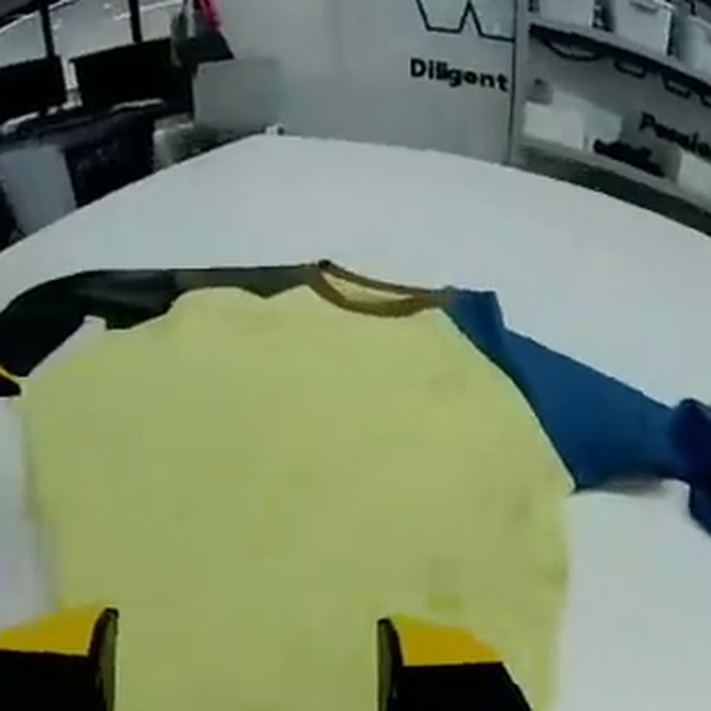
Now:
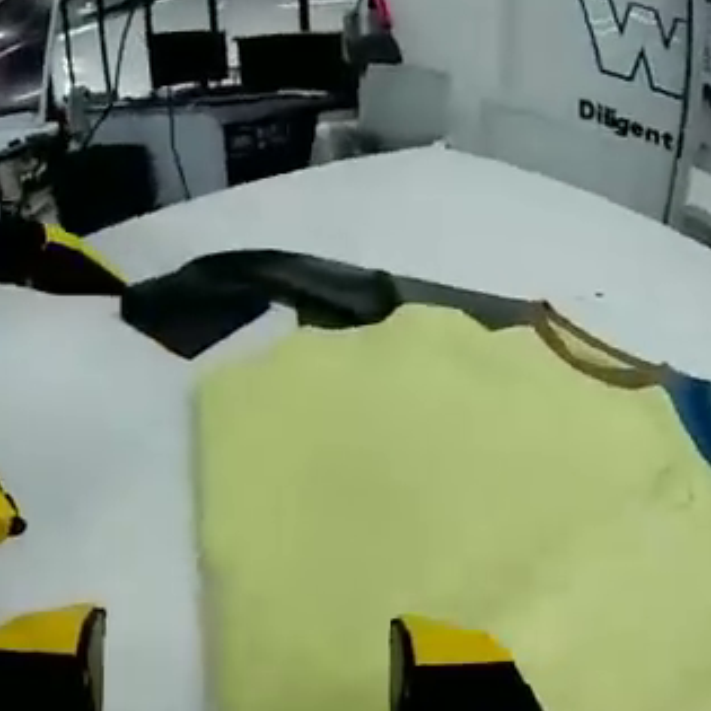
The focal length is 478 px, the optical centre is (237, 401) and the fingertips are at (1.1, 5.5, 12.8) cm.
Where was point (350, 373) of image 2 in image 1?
[146, 360]
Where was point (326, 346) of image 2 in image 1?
[121, 342]
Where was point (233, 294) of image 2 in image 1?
[50, 315]
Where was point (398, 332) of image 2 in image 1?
[182, 318]
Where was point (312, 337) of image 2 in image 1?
[111, 337]
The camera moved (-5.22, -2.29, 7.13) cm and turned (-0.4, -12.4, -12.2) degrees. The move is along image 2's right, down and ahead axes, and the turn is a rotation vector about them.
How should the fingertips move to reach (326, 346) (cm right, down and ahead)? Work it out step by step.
Same point in image 1: (121, 342)
Lens distortion: small
With the camera's turn undone = (121, 342) rotated by (0.4, 12.4, 12.2) degrees = (241, 328)
Disparity in x = 241 - 326 = -85 px
Pixels from centre = 241 - 237 = 4 px
Depth = (focal length × move right - pixels from centre × move ahead) / disparity = (478 × (-5.22) - 4 × 7.13) / (-85) = (-2495.16 - 28.52) / (-85) = -2523.68 / (-85) = 29.7 cm
Right of the camera = (x - centre x) × depth / focal length = (326 - 237) × 29.7 / 478 = 5.5 cm
Down from the camera = (y - centre y) × depth / focal length = (346 - 401) × 29.7 / 478 = -3.4 cm
From the fingertips = (right, down, depth) - fingertips = (5.5, -3.4, 29.7) - (1.1, 5.5, 12.8) = (4.4, -8.9, 16.9) cm
Between the fingers? no
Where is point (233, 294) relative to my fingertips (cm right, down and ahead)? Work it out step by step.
Same point in image 1: (50, 315)
Lens distortion: too large to triangulate
Depth ≈ 35.2 cm
Right of the camera = (x - centre x) × depth / focal length = (233 - 237) × 35.2 / 478 = -0.3 cm
Down from the camera = (y - centre y) × depth / focal length = (294 - 401) × 35.2 / 478 = -7.9 cm
From the fingertips = (right, down, depth) - fingertips = (-0.3, -7.9, 35.2) - (1.1, 5.5, 12.8) = (-1.4, -13.4, 22.4) cm
Between the fingers? no
